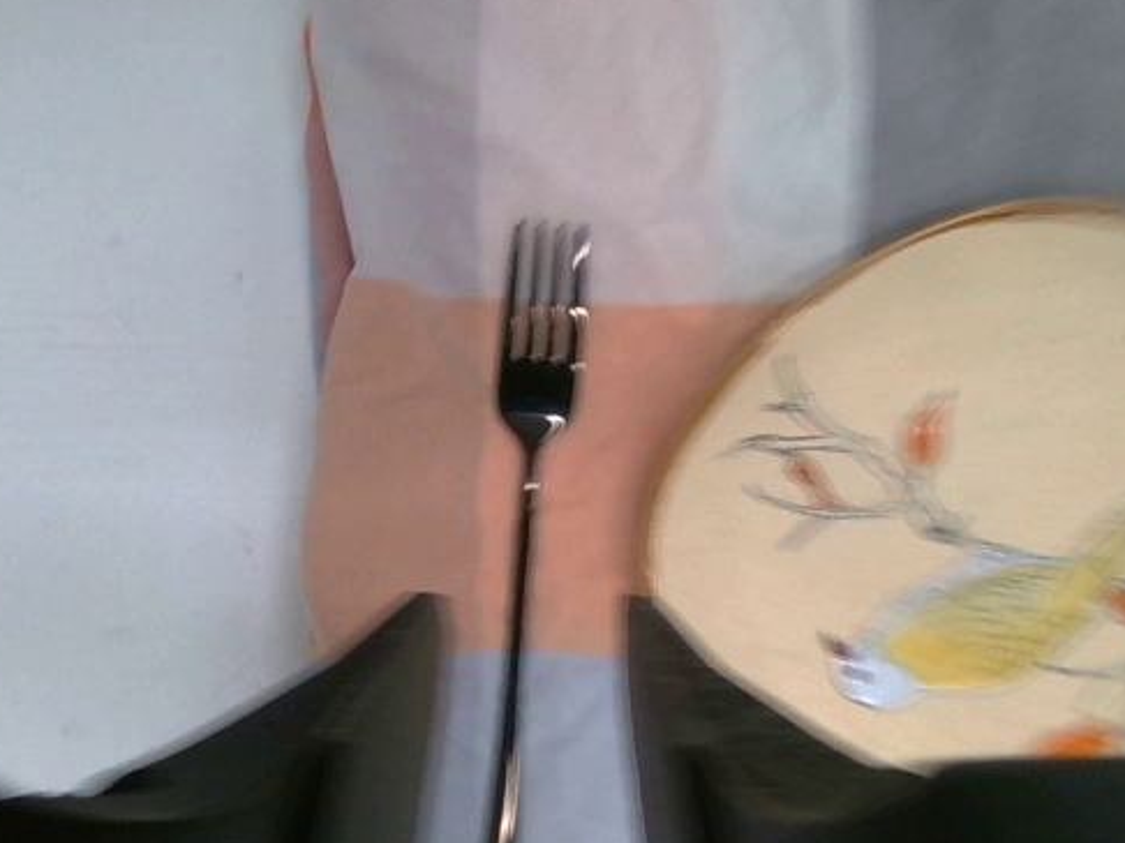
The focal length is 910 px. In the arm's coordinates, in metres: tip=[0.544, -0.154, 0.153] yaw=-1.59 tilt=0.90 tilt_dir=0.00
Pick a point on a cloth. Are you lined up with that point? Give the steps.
Cloth: at (754, 114)
Spot straight below the gripper: (553, 574)
Offset right in the picture ≈ 0.055 m
Offset up in the picture ≈ 0.123 m
Picture right, in the arm's axes = (cos(yaw), sin(yaw)) = (cos(-1.59), sin(-1.59)) = (-0.019, -1.000)
Picture up, in the arm's axes = (-sin(yaw), cos(yaw)) = (1.000, -0.019)
Move = offset right × picture right + offset up × picture up = 0.055 × (-0.019, -1.000) + 0.123 × (1.000, -0.019) = (0.122, -0.057) m
Goal = tip + move = (0.544, -0.154) + (0.122, -0.057) = (0.666, -0.211) m
Distance to move = √(0.122² + (-0.057)²) = 0.135 m
Lined up (within 0.02 m)? 0.135 ≥ 0.02, so no
